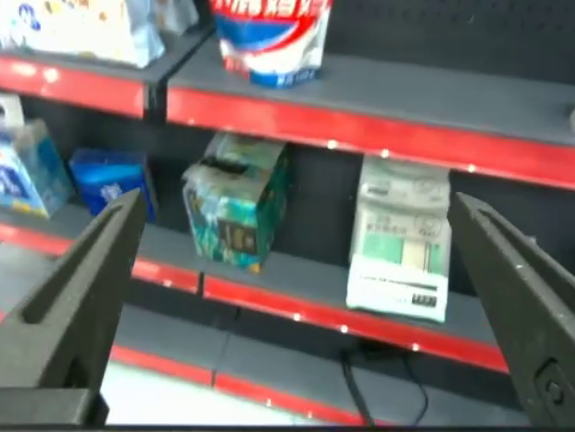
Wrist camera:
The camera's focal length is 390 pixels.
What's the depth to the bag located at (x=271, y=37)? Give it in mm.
around 444 millimetres
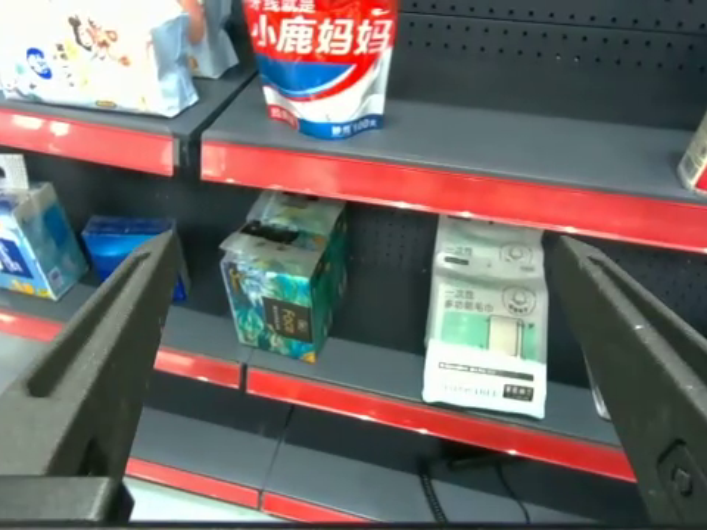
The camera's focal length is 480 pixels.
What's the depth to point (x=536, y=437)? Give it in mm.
around 688 millimetres
